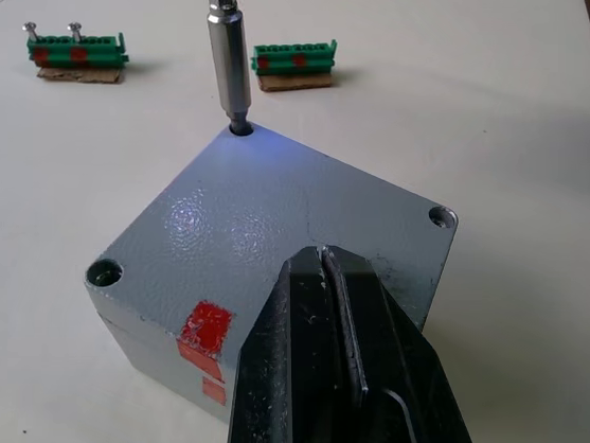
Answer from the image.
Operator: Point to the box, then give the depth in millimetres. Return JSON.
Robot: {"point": [168, 365], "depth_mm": 113}
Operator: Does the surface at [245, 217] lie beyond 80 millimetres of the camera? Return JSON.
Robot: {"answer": true}
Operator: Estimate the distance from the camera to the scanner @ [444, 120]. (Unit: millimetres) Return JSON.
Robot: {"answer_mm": null}
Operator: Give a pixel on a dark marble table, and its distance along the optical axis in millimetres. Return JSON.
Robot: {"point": null, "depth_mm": null}
